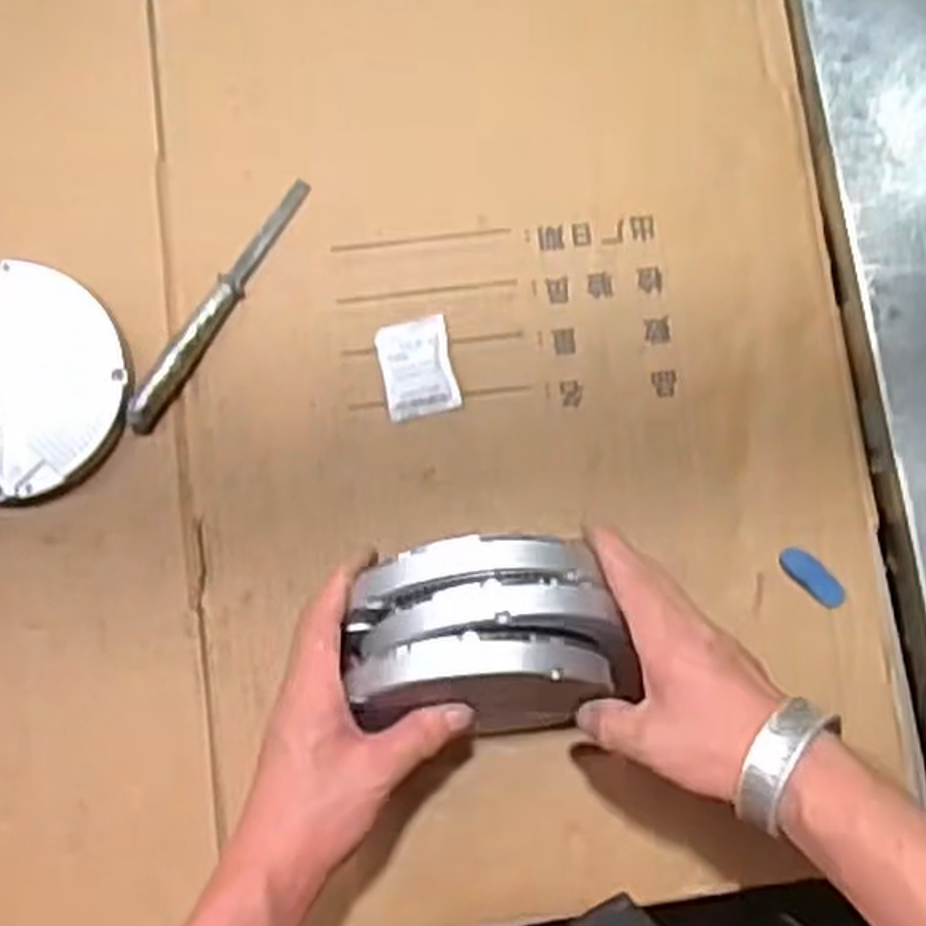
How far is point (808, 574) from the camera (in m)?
0.64
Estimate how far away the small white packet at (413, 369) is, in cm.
65.2
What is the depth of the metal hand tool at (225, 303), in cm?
65.1
